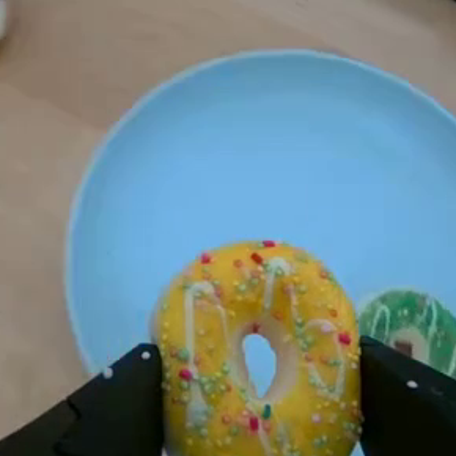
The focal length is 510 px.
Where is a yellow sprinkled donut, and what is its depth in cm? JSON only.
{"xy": [258, 445], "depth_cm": 8.2}
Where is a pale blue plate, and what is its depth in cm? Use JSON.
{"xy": [286, 147], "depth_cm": 20.9}
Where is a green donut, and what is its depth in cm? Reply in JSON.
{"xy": [404, 319], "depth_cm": 18.7}
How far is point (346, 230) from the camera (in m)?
0.202
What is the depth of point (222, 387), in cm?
8.4
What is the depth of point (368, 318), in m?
0.185
